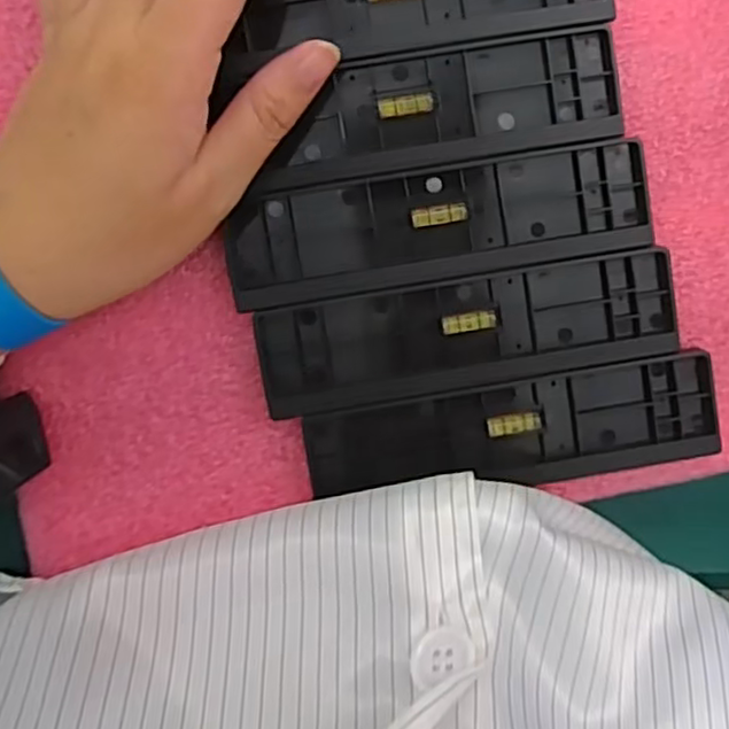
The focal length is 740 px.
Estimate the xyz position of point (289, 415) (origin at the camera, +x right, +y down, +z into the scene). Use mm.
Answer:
(-27, 16, 294)

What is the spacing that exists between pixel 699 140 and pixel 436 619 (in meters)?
0.197

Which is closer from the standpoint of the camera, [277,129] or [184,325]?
[277,129]

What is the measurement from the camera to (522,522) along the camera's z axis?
26.1 cm

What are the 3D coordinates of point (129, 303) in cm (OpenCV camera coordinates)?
(-8.8, -2.6, 29.0)

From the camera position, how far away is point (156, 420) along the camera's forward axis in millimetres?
304

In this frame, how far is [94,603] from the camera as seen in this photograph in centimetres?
26.1

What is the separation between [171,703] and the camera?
24.8 cm

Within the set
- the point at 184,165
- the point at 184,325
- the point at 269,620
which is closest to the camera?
the point at 184,165

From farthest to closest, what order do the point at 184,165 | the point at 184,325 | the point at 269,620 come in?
the point at 184,325, the point at 269,620, the point at 184,165

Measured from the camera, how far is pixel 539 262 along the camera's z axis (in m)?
0.279

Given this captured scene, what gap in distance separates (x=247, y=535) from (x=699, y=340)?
0.185m

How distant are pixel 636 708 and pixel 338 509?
114mm

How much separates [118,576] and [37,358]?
9.1 centimetres

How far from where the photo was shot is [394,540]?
26.0cm

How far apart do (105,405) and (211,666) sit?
0.344 feet

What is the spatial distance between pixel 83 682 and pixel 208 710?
37mm

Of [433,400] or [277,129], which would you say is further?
[433,400]

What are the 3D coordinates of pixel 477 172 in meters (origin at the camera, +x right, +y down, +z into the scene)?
(0.043, -0.074, 0.269)

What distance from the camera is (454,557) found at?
0.257 m

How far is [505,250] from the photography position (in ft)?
0.911

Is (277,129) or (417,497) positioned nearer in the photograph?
(277,129)

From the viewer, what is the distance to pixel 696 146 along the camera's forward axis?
266 mm
